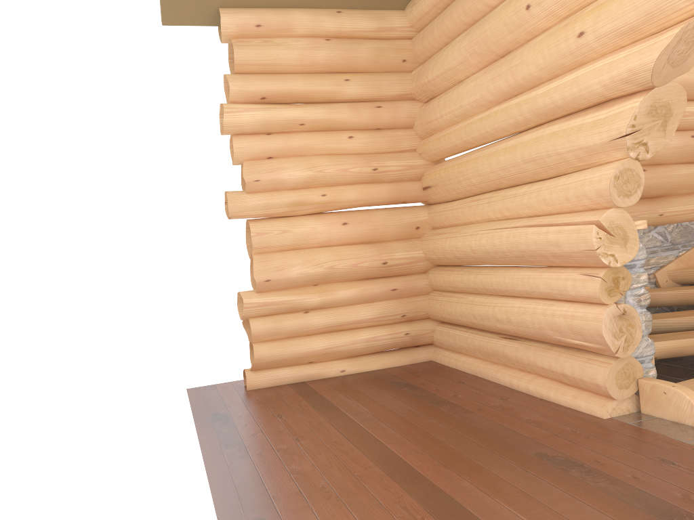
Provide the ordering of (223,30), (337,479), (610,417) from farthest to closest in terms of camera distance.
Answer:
(223,30)
(610,417)
(337,479)

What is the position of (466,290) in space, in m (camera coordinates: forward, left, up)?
(6.72, -1.34, -0.34)

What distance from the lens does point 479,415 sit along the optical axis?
509 cm

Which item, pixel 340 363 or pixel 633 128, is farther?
pixel 340 363

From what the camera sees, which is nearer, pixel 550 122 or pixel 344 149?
pixel 550 122

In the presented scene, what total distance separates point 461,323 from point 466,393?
3.93 ft

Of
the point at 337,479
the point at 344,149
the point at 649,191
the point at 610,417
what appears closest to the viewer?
the point at 337,479

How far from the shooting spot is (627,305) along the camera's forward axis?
4.65m

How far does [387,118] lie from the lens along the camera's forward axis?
7305 millimetres

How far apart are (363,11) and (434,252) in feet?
10.00

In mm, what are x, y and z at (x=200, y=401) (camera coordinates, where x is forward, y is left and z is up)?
(6596, 1603, -1558)

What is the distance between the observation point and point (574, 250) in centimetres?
480

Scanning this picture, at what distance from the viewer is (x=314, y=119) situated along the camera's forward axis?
702 centimetres

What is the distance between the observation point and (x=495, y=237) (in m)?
5.83

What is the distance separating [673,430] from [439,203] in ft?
13.1

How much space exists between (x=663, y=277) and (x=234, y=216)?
4.74 m

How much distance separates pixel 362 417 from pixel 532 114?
10.1 ft

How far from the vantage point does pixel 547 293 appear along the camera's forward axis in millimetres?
5265

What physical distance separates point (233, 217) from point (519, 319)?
3.34m

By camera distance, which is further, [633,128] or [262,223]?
[262,223]

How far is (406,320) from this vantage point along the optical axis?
7561 mm

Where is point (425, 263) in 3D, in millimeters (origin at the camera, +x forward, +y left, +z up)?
(7488, -975, -46)

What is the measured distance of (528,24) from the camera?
5.20m
